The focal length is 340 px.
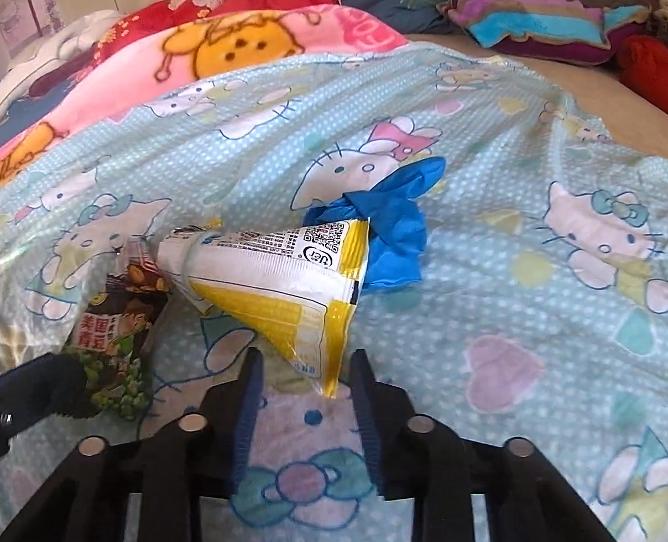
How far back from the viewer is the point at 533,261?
15.5 cm

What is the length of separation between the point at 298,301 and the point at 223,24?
0.442 metres

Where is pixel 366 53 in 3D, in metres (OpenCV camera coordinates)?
(0.049, -0.292, 0.387)

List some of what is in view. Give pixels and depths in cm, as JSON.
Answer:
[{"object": "yellow-and-white pouch", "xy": [276, 283], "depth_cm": 12.5}, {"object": "blue glove", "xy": [392, 228], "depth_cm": 14.6}]

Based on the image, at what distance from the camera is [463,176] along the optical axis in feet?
0.693

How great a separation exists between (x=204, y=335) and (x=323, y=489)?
0.290ft

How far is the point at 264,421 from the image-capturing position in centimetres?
11.8

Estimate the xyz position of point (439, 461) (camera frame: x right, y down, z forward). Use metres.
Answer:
(0.024, 0.042, 0.065)

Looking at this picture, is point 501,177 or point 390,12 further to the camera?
point 390,12

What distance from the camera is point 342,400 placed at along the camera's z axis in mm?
123

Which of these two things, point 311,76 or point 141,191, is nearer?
point 141,191

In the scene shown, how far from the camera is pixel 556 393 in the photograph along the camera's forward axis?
0.110 meters

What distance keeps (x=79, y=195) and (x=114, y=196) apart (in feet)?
0.202

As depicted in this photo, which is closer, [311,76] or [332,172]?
[332,172]

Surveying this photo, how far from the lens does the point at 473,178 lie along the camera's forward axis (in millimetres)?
210

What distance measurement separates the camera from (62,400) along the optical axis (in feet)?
0.299

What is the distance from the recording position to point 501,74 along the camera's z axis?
34.8 cm

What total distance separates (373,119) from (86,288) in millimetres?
247
